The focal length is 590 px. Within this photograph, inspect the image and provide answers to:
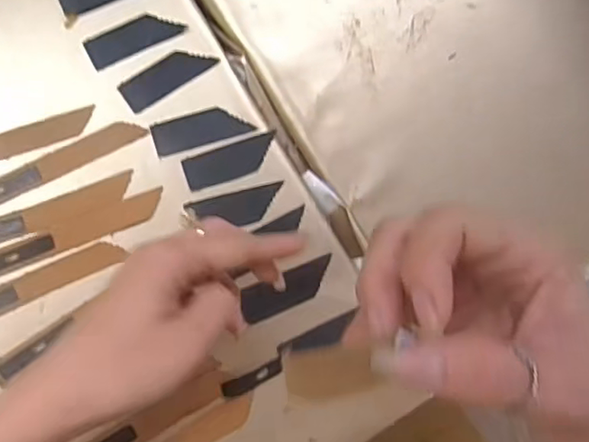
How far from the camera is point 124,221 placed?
36.7cm

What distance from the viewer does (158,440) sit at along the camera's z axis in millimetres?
364

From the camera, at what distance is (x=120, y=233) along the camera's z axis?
366 millimetres

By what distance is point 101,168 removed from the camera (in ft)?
1.199

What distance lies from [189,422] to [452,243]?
0.231m

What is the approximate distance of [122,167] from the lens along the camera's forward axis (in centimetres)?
36.9

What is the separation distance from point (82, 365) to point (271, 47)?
0.242m

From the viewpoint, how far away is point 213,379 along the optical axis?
1.219 feet

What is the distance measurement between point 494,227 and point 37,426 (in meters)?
0.199

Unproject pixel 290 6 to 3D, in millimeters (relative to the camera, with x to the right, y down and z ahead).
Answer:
(-3, -147, 398)

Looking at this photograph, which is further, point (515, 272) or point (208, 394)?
point (208, 394)

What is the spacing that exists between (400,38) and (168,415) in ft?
0.963

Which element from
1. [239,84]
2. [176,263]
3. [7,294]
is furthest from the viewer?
[239,84]

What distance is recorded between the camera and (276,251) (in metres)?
0.312

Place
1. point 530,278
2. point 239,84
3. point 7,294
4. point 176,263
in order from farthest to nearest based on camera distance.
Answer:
point 239,84 → point 7,294 → point 176,263 → point 530,278

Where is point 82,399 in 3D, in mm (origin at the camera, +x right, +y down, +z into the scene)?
(-91, 77, 249)

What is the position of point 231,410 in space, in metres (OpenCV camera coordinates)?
(-0.040, 0.117, 0.373)

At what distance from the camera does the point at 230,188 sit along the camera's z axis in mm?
386

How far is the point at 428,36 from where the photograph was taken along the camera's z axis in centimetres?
41.9

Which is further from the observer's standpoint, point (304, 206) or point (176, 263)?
point (304, 206)

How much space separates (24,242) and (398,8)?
0.974 feet

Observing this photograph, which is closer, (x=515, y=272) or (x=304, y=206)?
(x=515, y=272)
